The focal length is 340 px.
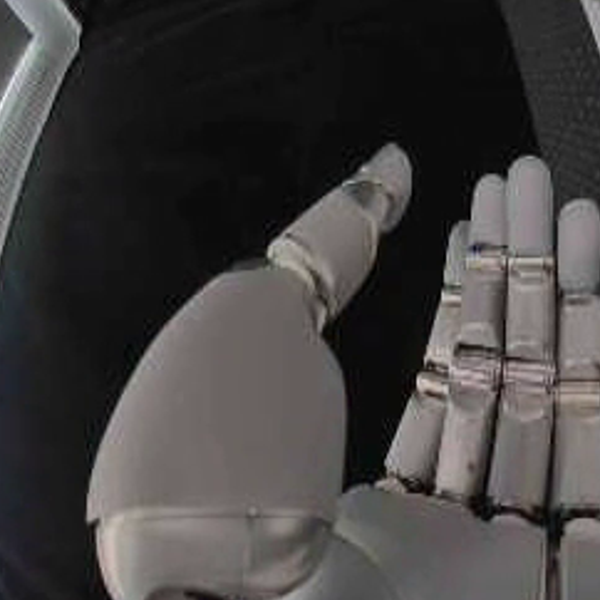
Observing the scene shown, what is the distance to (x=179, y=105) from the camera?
3.205 feet

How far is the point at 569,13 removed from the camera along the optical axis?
173 millimetres

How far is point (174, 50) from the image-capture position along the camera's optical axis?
1.091 metres

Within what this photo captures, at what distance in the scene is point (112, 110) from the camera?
3.638ft

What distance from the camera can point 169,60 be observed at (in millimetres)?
1081

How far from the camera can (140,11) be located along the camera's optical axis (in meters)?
1.302

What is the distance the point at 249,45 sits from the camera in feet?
3.145

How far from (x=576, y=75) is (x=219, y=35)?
1.141 metres

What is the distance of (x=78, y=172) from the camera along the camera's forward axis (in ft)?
3.453

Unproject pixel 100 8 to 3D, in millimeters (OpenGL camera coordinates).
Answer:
(-1139, 1220, -1431)

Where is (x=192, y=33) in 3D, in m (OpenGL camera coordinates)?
(-0.430, 0.775, -1.089)

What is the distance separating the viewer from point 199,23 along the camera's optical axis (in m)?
1.093

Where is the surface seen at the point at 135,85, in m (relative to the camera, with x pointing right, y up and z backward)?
(-0.638, 0.623, -1.108)
